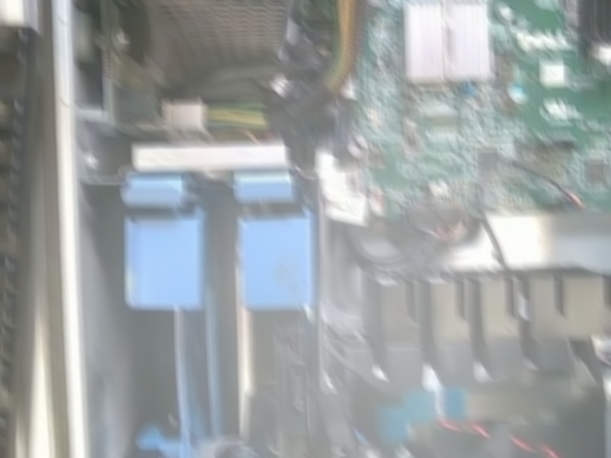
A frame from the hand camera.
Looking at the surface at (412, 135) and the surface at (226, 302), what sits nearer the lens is the surface at (226, 302).
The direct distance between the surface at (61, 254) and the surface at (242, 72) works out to 10.3 cm.
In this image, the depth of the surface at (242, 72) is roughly 20.9 cm.
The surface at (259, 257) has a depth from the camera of 16.1 cm.
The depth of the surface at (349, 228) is 30.3 cm.
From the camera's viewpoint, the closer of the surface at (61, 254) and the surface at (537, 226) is the surface at (61, 254).
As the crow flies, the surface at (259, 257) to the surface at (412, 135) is 16.8 cm.
